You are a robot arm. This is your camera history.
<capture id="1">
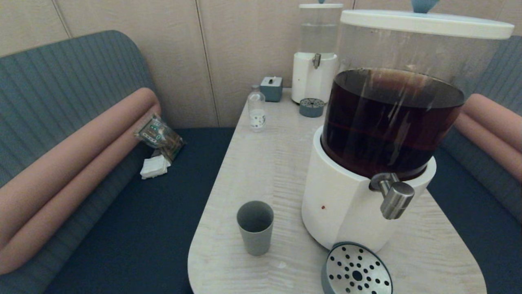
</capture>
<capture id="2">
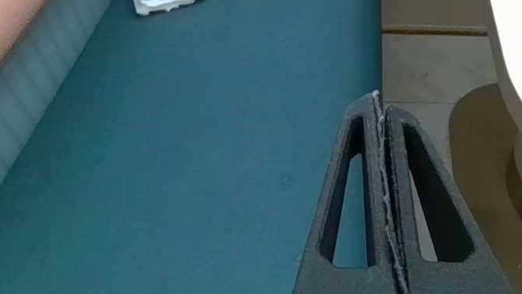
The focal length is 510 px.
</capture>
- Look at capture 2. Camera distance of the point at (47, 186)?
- about 74.5 cm
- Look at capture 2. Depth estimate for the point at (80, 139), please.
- about 79.7 cm
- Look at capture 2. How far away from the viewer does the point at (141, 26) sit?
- about 97.9 cm
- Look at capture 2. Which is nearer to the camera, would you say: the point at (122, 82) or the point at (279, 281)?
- the point at (279, 281)
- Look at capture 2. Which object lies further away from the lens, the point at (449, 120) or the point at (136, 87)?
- the point at (449, 120)
